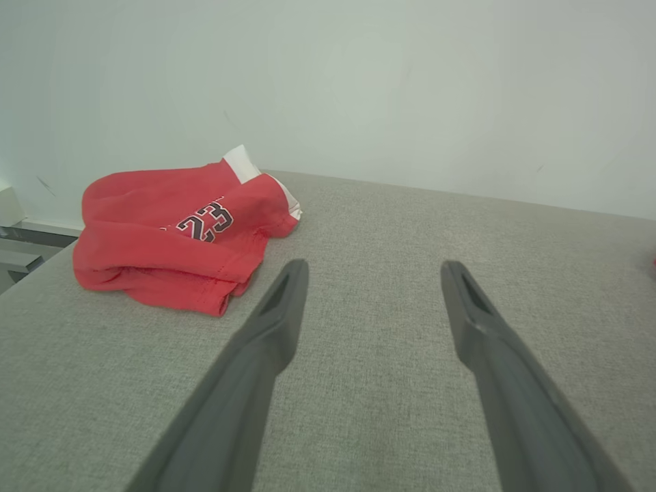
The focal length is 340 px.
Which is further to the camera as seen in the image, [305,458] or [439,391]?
[439,391]

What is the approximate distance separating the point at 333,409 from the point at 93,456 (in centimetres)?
12.3

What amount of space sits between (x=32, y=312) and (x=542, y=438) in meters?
0.323

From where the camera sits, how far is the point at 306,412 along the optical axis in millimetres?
180

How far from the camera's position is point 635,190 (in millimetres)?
540

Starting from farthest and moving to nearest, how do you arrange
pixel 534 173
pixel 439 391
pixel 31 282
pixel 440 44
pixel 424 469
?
1. pixel 534 173
2. pixel 440 44
3. pixel 31 282
4. pixel 439 391
5. pixel 424 469

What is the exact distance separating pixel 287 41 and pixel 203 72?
16.2 centimetres

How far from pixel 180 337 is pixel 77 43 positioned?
673 millimetres

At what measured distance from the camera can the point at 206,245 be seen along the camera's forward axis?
0.796 ft

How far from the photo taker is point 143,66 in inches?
24.02

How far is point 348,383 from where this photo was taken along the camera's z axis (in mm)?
192

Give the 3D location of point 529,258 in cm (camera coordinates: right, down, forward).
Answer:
(18.9, 1.1, 28.7)

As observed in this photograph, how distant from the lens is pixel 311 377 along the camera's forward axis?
0.640 ft

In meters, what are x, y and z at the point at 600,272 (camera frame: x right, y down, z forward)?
(0.253, 0.025, 0.273)

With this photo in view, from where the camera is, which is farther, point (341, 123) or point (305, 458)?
point (341, 123)

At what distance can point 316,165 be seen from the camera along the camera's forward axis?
63.9cm

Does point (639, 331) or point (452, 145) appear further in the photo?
point (452, 145)

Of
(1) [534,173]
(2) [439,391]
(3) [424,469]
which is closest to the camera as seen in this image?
(3) [424,469]

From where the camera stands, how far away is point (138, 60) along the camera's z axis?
0.606 metres

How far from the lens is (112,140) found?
693mm

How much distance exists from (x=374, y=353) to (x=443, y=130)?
0.483 m

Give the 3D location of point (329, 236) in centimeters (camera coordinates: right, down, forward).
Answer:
(0.1, -0.9, 31.4)

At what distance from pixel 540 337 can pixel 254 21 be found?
1.983 feet
